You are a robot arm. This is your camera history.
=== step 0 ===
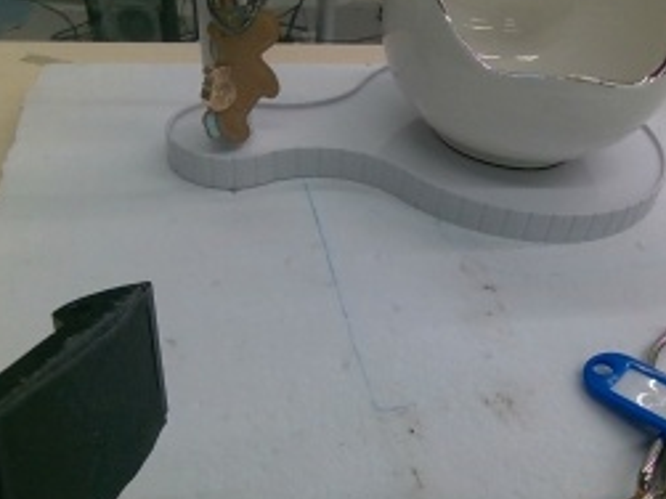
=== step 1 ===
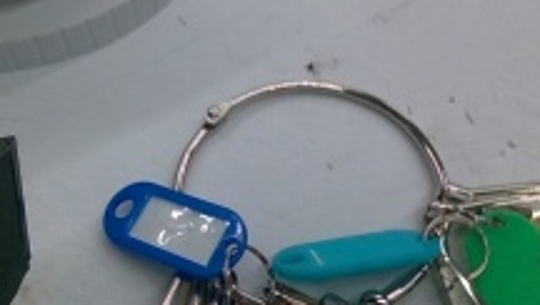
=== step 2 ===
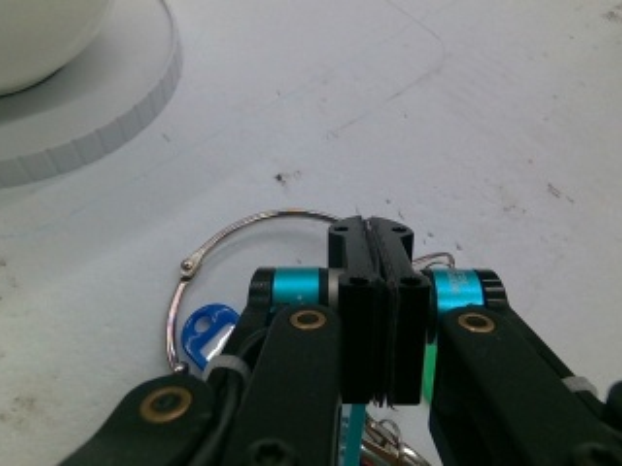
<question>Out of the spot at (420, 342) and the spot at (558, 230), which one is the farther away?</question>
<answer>The spot at (558, 230).</answer>
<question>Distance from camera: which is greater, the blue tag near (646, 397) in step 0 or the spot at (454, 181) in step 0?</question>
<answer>The spot at (454, 181) in step 0.</answer>
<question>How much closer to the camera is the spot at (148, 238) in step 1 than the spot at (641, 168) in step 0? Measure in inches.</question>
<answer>4.8 in.</answer>
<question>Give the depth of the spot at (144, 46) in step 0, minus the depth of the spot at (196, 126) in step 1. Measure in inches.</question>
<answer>9.1 in.</answer>
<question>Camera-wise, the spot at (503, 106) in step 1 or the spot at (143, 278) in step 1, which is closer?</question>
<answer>The spot at (143, 278) in step 1.</answer>
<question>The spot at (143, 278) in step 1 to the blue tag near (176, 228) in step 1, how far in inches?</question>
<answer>Approximately 0.7 in.</answer>
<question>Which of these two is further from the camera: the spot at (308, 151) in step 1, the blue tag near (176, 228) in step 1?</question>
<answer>The spot at (308, 151) in step 1.</answer>
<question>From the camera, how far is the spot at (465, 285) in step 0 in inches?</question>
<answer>Approximately 8.9 in.</answer>
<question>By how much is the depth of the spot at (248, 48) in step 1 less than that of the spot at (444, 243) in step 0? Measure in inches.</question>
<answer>1.4 in.</answer>
